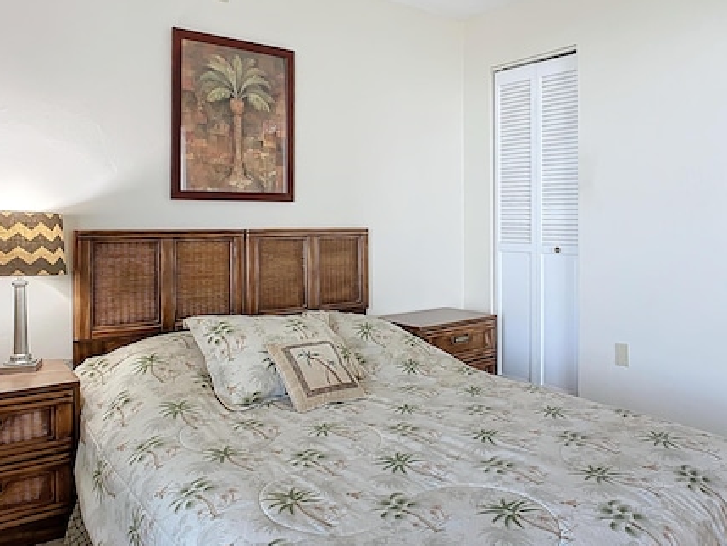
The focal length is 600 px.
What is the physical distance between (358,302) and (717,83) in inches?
86.9

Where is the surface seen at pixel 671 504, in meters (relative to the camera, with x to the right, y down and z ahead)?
(0.74, 0.55, 1.48)

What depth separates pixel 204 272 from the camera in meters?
2.99

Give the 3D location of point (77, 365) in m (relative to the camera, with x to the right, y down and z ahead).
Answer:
(-1.27, 0.41, 2.69)

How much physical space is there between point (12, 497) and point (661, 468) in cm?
213

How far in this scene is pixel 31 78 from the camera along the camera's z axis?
2.52 m

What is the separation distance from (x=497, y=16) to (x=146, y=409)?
3272 mm

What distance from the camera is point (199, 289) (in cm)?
297

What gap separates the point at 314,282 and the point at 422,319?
0.73 metres

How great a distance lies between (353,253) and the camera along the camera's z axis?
3.59m

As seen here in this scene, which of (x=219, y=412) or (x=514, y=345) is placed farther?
(x=514, y=345)

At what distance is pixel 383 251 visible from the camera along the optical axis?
3797mm

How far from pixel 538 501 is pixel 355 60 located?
2.82 meters

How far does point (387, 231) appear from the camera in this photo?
150 inches

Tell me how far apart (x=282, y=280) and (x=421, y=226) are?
3.79ft

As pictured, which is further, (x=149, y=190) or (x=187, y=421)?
(x=149, y=190)

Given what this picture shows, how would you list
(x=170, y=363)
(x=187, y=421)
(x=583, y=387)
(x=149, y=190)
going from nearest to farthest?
(x=187, y=421) < (x=170, y=363) < (x=149, y=190) < (x=583, y=387)

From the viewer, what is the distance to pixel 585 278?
11.6 ft

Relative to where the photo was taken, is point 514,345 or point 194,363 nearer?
point 194,363

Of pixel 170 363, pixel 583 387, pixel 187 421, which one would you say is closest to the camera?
pixel 187 421

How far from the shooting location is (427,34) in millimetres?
3940

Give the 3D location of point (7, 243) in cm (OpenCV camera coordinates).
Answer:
(-134, -11, 226)

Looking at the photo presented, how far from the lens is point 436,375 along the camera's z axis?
269cm
